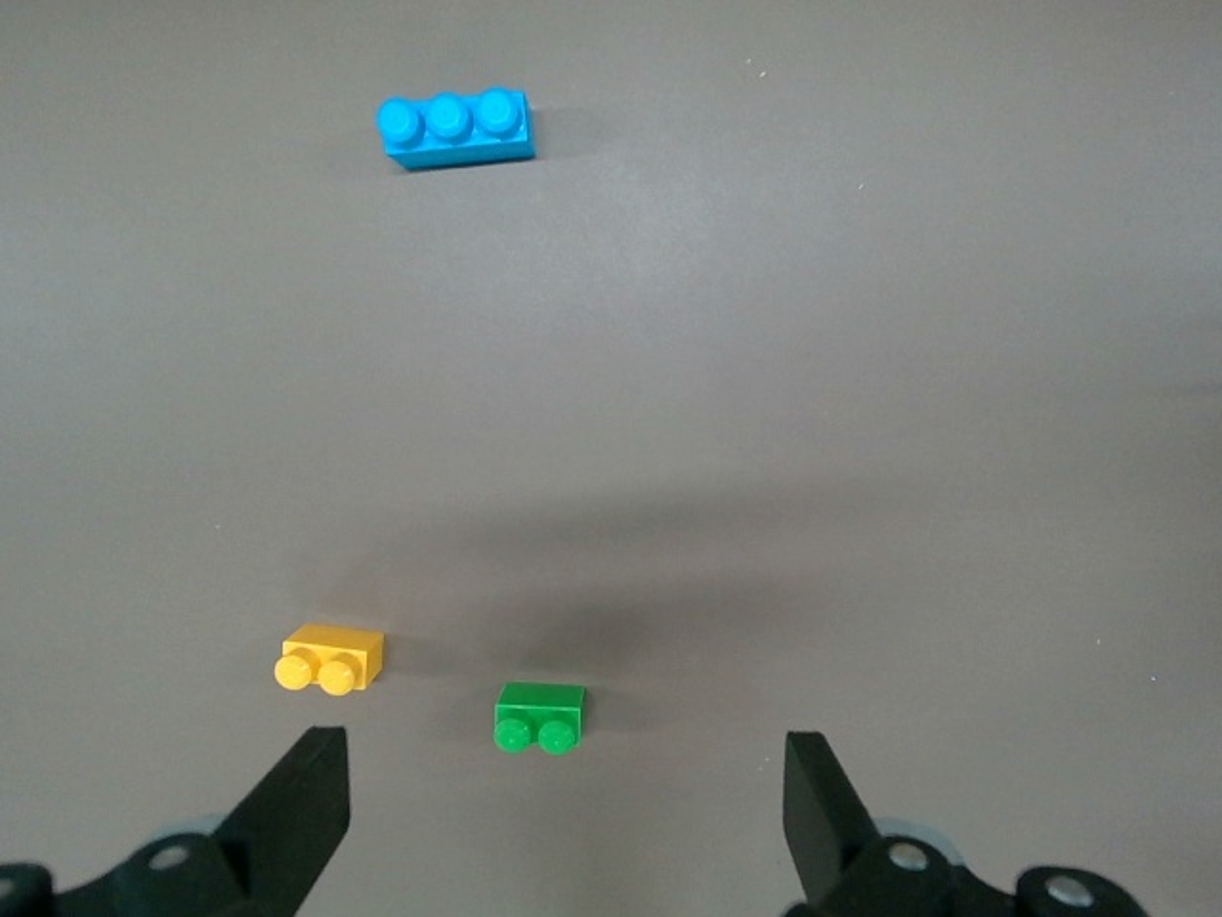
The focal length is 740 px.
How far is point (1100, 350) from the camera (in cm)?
52.6
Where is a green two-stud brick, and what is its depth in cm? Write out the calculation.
Pixel: (541, 715)
Endpoints: (495, 716), (581, 719)
Apparent size = √((581 - 495)² + (719 - 716)²) = 86 px
True size ≈ 6.3 cm
Distance = focal length × true size / apparent size = 740 × 6.3 / 86 = 54.2 cm
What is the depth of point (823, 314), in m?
0.53
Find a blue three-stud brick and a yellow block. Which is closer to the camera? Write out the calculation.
Blue three-stud brick: pixel (447, 128), depth ≈ 46.5 cm
Yellow block: pixel (333, 658), depth ≈ 53.2 cm
Depths: 46.5 < 53.2
Closer: blue three-stud brick
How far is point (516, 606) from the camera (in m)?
0.57
